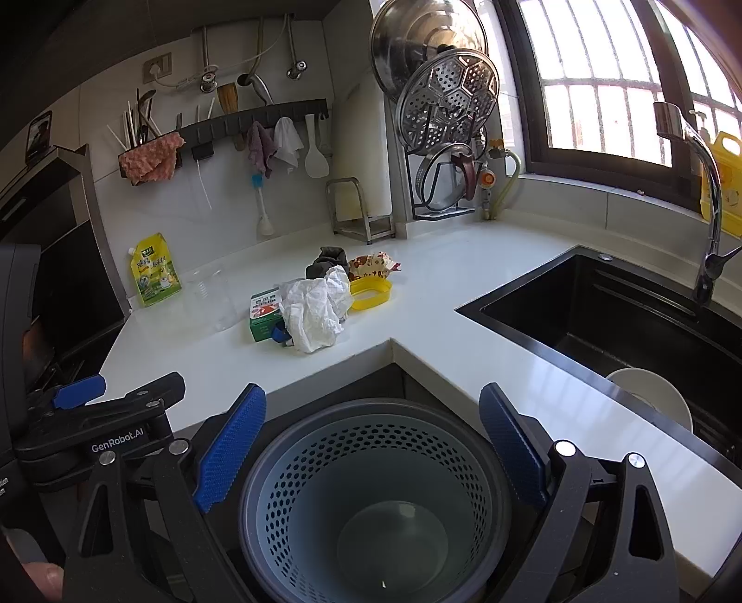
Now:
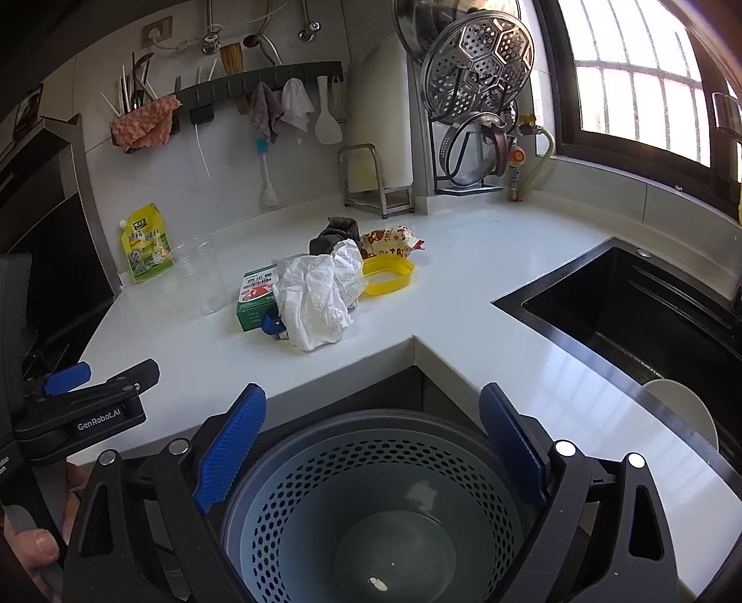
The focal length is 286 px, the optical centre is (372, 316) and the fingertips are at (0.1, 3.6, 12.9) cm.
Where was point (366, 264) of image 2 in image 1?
[352, 285]
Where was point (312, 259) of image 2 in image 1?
[309, 283]
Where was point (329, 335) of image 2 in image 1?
[325, 340]
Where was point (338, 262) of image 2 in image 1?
[330, 284]
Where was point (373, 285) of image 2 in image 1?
[358, 302]
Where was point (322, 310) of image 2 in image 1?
[319, 321]
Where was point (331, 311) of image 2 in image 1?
[326, 322]
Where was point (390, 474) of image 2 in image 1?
[382, 459]
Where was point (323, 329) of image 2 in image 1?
[320, 336]
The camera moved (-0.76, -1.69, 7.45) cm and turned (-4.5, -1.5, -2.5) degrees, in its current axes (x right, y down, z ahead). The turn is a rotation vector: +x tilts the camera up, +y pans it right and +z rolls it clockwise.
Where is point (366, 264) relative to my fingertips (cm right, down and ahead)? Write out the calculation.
Match in image 1: (352, 285)
Lens distortion: small
With the camera's turn undone = (352, 285) rotated by (4.5, 1.5, 2.5) degrees = (361, 261)
Parallax in x = 361 - 366 = -5 px, too small to triangulate
Estimated depth: about 36.4 cm
Right of the camera = (x - centre x) * depth / focal length = (366 - 372) * 36.4 / 286 = -0.8 cm
Down from the camera = (y - centre y) * depth / focal length = (264 - 316) * 36.4 / 286 = -6.6 cm
Offset = (right, down, depth) - fingertips = (-0.8, -6.6, 36.4) - (0.1, 3.6, 12.9) = (-0.9, -10.2, 23.5) cm
Between the fingers? no
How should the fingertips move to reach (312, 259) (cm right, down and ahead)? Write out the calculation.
Match in image 1: (309, 283)
Lens distortion: small
With the camera's turn undone = (309, 283) rotated by (4.5, 1.5, 2.5) degrees = (318, 258)
Parallax in x = 318 - 312 = 6 px, too small to triangulate
Estimated depth: about 28.6 cm
Right of the camera: about -6.2 cm
Down from the camera: about -5.8 cm
Offset = (right, down, depth) - fingertips = (-6.2, -5.8, 28.6) - (0.1, 3.6, 12.9) = (-6.3, -9.4, 15.7) cm
Between the fingers? no
